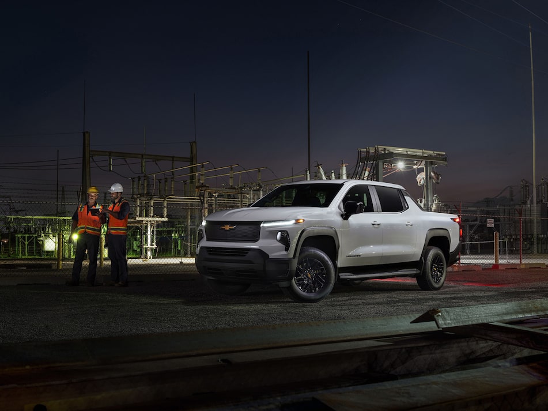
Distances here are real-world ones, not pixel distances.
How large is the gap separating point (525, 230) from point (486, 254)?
1022 cm

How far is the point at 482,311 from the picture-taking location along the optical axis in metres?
3.99

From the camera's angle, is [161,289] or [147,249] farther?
[147,249]

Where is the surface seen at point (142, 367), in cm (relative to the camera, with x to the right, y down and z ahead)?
(-76, 93, 314)

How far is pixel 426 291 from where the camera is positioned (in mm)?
10275

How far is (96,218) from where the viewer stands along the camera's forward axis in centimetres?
1120

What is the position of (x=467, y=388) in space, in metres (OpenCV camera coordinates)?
(1.05, 1.00, 3.01)

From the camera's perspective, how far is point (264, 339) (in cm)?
369

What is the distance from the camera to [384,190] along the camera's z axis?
996 centimetres

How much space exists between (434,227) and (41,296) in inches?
287

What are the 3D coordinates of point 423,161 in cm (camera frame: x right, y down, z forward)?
(589, -173, 2181)

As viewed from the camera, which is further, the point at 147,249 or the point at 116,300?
the point at 147,249

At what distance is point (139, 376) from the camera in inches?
110

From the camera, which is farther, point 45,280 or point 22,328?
point 45,280

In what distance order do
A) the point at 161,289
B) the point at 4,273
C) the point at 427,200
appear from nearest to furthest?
the point at 161,289 → the point at 4,273 → the point at 427,200

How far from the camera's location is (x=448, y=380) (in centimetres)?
312

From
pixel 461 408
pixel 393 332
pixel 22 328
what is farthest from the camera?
pixel 22 328

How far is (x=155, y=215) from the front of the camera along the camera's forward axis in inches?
1041

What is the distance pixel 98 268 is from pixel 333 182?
41.1 ft

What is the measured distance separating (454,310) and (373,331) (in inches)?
23.9

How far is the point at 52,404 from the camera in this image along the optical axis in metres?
2.50

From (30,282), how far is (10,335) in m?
6.72

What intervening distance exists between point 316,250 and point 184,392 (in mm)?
5622
